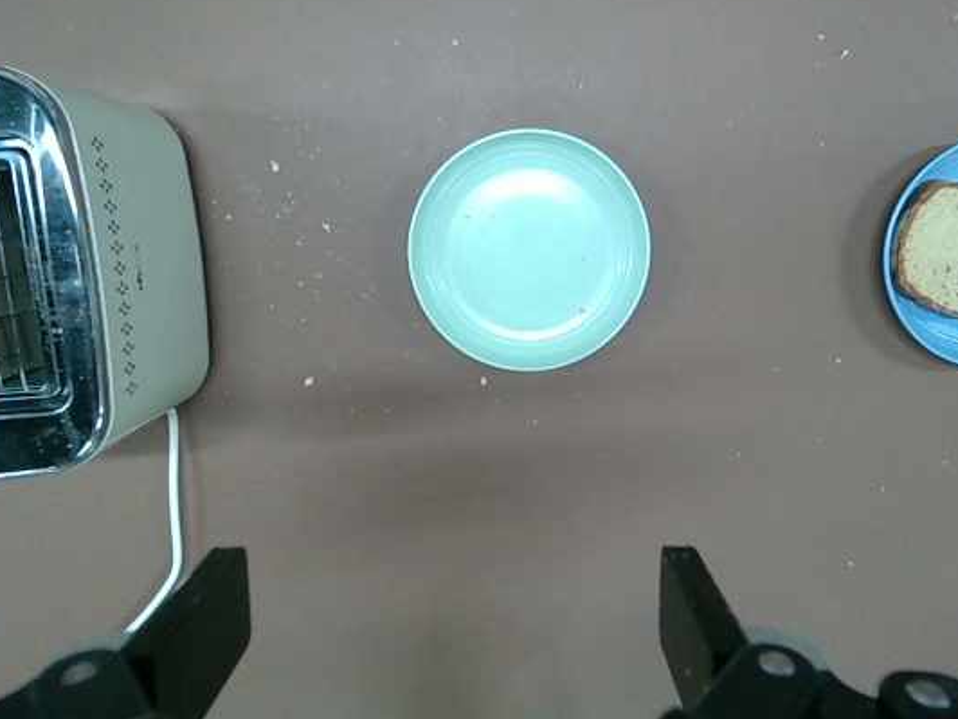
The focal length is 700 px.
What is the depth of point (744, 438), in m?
0.616
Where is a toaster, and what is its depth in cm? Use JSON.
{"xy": [56, 186], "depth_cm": 40.4}
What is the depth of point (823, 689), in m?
0.100
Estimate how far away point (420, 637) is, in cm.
63.5
